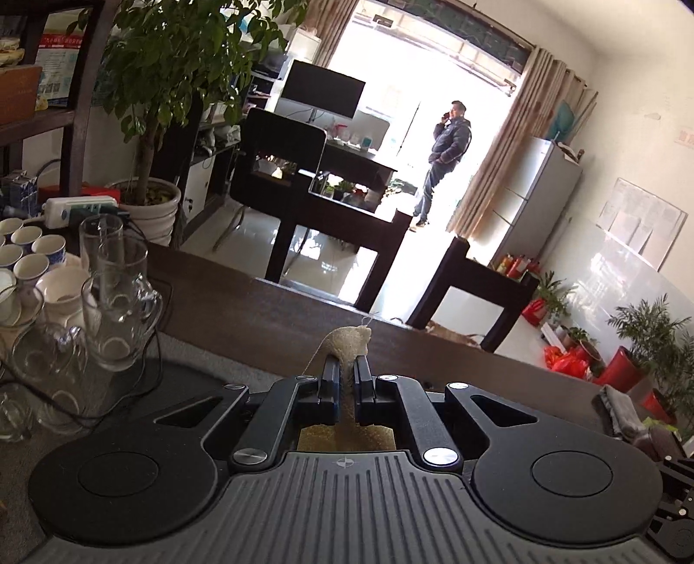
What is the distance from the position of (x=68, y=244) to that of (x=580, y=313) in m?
3.53

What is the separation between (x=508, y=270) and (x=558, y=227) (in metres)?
0.84

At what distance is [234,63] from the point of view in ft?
3.18

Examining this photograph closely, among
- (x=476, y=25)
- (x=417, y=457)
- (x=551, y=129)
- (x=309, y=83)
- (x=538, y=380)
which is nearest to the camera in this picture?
(x=417, y=457)

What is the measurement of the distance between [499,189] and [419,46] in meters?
1.97

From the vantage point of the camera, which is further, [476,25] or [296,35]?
[476,25]

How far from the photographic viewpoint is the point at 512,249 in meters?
3.33

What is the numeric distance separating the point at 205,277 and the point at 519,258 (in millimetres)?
3495

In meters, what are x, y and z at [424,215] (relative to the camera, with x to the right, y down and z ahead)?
(0.943, -0.820, 3.744)

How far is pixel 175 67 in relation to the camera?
733 mm

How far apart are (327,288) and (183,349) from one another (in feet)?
5.80

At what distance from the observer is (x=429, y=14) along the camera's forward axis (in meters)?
2.58

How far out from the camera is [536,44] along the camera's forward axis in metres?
2.54

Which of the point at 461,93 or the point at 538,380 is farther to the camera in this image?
the point at 461,93

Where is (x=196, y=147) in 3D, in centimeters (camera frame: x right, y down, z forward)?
(-82.4, -75.7, 154.9)

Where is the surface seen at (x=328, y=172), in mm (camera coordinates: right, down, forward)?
(-122, -832, 2313)

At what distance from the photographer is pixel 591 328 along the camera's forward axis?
2358 millimetres

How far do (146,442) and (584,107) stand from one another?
4.69m

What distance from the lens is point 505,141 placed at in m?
3.25

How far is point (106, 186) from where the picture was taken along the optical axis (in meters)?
1.15

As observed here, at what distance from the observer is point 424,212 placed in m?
3.73

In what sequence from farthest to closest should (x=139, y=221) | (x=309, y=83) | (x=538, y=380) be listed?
(x=309, y=83), (x=139, y=221), (x=538, y=380)

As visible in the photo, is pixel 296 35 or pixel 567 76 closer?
pixel 296 35
